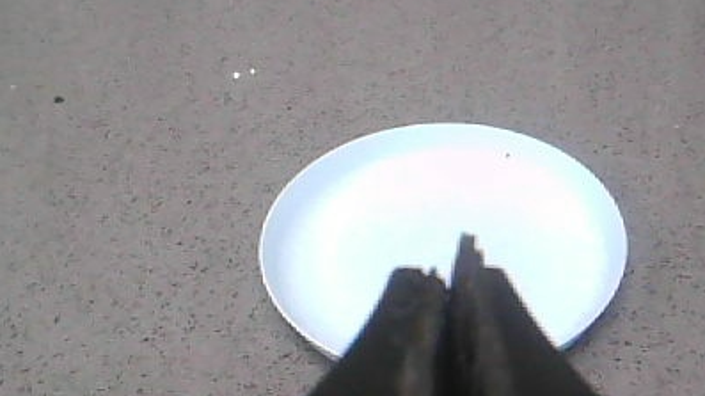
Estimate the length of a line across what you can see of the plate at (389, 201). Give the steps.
Actual span: about 18.3 cm
Edge pixels: (261, 245), (624, 228)
Span in the image = sqrt((624 - 261)^2 + (245 - 228)^2) = 363 px
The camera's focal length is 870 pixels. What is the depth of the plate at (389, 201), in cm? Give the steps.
Depth = focal length * actual span / span in the image = 870 * 18.3 / 363 = 43.9 cm
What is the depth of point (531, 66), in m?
0.604
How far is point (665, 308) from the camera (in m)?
0.423
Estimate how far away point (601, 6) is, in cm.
67.2
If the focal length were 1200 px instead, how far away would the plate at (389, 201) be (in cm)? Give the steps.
Depth = focal length * actual span / span in the image = 1200 * 18.3 / 363 = 60.5 cm
